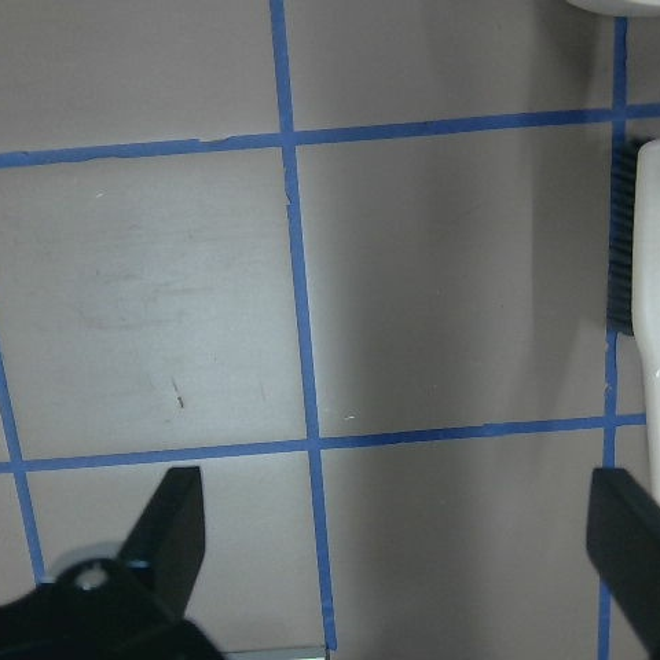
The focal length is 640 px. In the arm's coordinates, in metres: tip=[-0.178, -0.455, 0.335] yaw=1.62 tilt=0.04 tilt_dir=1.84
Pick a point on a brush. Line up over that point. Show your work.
Brush: pixel (659, 316)
Where the gripper would land: (356, 291)
Error right in the picture: about 0.207 m
Error up in the picture: about -0.013 m
Picture right, in the arm's axes = (cos(yaw), sin(yaw)) = (cos(1.62), sin(1.62)) = (-0.049, 0.999)
Picture up, in the arm's axes = (-sin(yaw), cos(yaw)) = (-0.999, -0.049)
Move = error right * picture right + error up * picture up = 0.207 * (-0.049, 0.999) + (-0.013) * (-0.999, -0.049) = (0.003, 0.207) m
New position = tip + move = (-0.178, -0.455) + (0.003, 0.207) = (-0.175, -0.248) m
Length of the move = sqrt(0.003^2 + 0.207^2) = 0.207 m
Lined up to begin with (within 0.02 m)? 0.207 >= 0.02, so no
